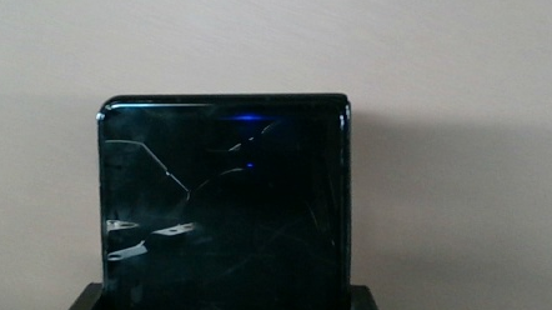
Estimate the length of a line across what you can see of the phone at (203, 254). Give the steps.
Real size: about 6.8 cm
Opposite edges: (103, 254), (349, 254)
Apparent size = 349 - 103 = 246 px
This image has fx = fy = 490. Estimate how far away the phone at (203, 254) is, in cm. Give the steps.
Depth = focal length * real size / apparent size = 490 * 6.8 / 246 = 13.5 cm
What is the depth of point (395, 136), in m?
0.199
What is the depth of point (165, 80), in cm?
20.3
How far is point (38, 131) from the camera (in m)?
0.210
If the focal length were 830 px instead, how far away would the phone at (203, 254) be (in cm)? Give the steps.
Depth = focal length * real size / apparent size = 830 * 6.8 / 246 = 22.9 cm
